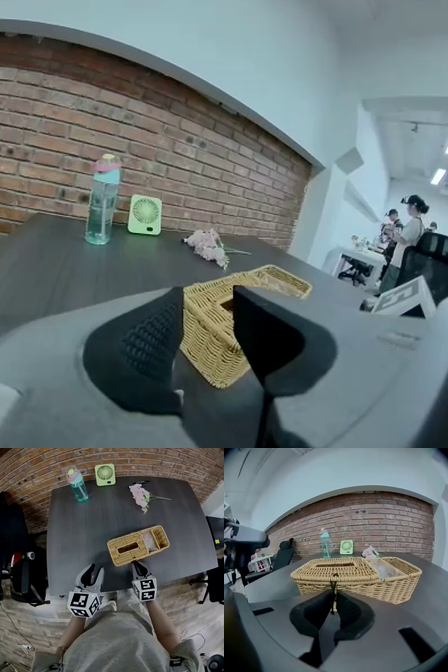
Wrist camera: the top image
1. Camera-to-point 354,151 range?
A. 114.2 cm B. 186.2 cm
A
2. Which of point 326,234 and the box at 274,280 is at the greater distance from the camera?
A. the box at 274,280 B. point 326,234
B
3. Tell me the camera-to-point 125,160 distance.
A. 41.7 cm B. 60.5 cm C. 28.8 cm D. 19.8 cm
B
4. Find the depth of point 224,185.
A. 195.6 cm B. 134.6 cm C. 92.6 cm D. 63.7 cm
C
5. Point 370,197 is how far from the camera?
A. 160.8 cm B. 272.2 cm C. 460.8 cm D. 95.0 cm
B
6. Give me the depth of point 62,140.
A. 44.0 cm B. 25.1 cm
A
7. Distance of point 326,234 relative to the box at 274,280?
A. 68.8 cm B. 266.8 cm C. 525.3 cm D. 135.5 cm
D
